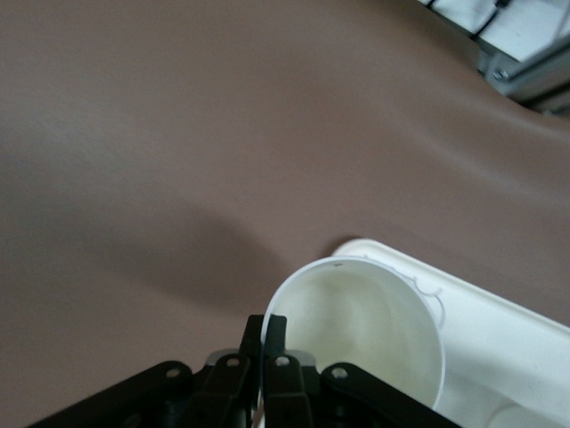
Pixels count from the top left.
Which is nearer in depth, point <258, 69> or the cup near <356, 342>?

The cup near <356, 342> is in front.

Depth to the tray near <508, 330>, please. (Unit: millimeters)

Depth: 315 mm.

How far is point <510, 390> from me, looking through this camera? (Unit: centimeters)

Its depth is about 31.4 cm.

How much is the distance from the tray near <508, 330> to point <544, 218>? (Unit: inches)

Straight line: 4.4 in.

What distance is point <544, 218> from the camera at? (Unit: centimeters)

About 32.7 cm.

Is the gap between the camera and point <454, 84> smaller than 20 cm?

No.

